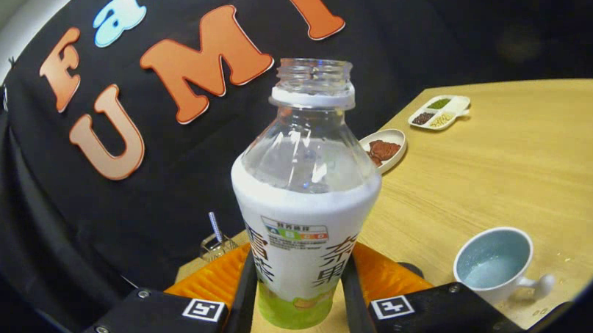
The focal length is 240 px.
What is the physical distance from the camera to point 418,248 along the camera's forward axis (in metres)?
0.289

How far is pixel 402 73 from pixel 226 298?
34.86 inches

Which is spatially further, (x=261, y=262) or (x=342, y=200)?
(x=261, y=262)

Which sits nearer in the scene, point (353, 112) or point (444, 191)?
point (444, 191)

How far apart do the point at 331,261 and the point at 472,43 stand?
3.602 ft

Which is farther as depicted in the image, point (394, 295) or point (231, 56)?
point (231, 56)

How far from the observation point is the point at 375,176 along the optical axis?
0.088 m

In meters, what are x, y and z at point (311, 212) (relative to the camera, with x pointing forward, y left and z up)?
(0.075, -0.005, -0.017)

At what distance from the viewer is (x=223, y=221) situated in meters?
0.703

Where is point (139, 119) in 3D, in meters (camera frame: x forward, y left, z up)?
(0.583, 0.460, 0.144)

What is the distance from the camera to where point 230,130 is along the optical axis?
0.649 meters

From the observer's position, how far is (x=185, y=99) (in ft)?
1.972

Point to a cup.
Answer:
[494, 264]

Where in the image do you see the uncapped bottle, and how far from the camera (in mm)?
(303,198), 75 mm

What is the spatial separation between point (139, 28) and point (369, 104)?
31.83 inches

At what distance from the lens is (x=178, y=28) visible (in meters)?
0.543

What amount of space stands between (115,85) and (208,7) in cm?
39.8

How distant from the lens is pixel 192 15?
54.2 centimetres

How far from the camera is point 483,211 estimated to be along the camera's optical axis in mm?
258

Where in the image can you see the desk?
(527, 161)
